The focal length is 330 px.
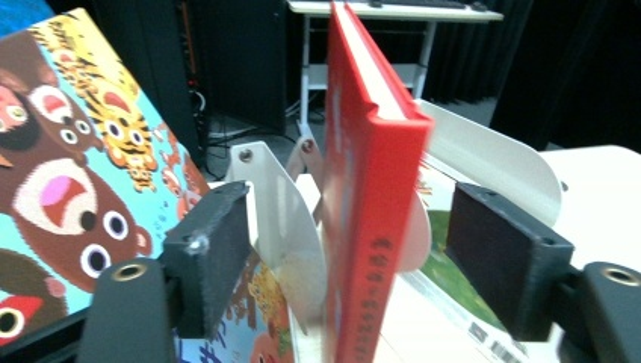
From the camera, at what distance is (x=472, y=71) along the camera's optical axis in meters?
2.38

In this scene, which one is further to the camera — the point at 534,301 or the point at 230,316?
the point at 230,316

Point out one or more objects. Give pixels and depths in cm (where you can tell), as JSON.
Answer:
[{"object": "rack", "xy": [283, 227], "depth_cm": 26.5}, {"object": "red book", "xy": [371, 198]}]

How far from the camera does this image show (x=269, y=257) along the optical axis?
0.29 metres

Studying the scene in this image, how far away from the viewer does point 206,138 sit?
5.707 feet

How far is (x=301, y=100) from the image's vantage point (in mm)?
1883

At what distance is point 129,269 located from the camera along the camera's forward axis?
0.209 ft

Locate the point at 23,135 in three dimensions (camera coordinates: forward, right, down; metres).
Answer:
(0.098, -0.089, -0.014)

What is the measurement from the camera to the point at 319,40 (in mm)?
1925

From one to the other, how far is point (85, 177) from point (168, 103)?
1385 millimetres

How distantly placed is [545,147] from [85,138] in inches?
75.15

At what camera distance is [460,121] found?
0.24 m

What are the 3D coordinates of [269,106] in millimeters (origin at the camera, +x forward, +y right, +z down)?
(1628, -244, -370)

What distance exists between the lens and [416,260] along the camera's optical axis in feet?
0.69

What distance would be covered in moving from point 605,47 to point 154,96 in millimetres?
1858

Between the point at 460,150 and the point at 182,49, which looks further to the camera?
the point at 182,49

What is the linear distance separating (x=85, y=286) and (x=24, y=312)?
0.02 meters

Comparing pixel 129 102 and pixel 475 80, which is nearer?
pixel 129 102
